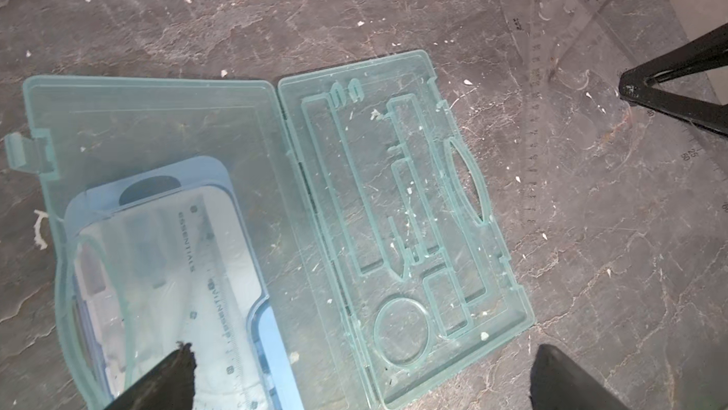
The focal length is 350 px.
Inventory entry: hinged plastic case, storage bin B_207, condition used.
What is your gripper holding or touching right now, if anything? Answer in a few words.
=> Nothing that can be seen
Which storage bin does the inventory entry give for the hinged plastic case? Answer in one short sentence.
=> The entry gives storage bin B_207.
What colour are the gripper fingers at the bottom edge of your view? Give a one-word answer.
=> Black
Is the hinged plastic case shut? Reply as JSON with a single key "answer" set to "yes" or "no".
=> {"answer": "no"}
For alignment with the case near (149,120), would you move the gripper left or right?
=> left
